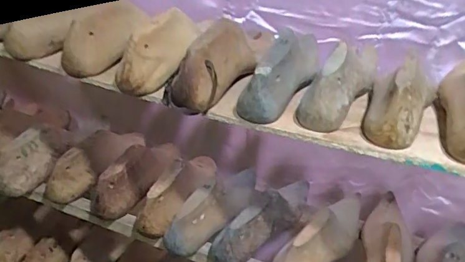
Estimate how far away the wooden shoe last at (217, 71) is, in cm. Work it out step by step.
Opposite edges: (241, 27), (185, 113)
True size: about 13.4 cm
Size in the image = sqrt((241 - 185)^2 + (113 - 27)^2) = 103 px
Focal length: about 410 px
Distance from the camera = focal length * true size / size in the image = 410 * 13.4 / 103 = 53.3 cm
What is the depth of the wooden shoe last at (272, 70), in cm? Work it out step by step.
Opposite edges: (311, 33), (250, 122)
True size: about 12.9 cm
Size in the image = sqrt((311 - 250)^2 + (122 - 33)^2) = 108 px
Distance from the camera = focal length * true size / size in the image = 410 * 12.9 / 108 = 49.0 cm
